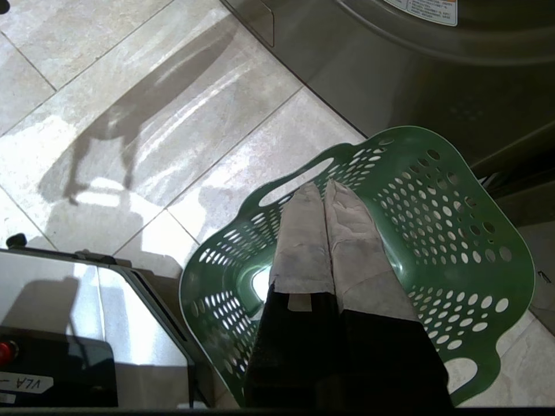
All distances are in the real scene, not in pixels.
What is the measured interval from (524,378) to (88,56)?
1.098m

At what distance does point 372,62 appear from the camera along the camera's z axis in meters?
0.504

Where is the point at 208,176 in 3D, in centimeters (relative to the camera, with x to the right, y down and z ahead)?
(-13.6, -6.3, 75.2)

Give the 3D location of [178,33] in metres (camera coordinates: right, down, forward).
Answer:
(-0.212, -0.378, 0.810)

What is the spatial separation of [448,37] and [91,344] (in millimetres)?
556

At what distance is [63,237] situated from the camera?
743mm

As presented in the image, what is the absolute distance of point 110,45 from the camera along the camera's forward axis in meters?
0.803

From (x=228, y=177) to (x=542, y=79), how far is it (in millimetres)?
535

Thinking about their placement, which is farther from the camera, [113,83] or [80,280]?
[113,83]

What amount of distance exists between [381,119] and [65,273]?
1.732ft

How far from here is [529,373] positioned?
0.699m

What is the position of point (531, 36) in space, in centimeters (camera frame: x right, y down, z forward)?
(24.8, -16.8, 35.1)

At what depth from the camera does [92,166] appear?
0.762 meters

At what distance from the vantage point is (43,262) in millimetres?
483

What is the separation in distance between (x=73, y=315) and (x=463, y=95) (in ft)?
1.823

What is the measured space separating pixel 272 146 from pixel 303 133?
68 mm

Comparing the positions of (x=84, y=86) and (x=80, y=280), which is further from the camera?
(x=84, y=86)

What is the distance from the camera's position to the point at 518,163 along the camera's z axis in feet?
1.653

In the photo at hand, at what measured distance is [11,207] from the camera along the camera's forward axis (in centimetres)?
75.0

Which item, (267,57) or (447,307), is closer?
(447,307)

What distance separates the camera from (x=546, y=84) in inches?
14.38
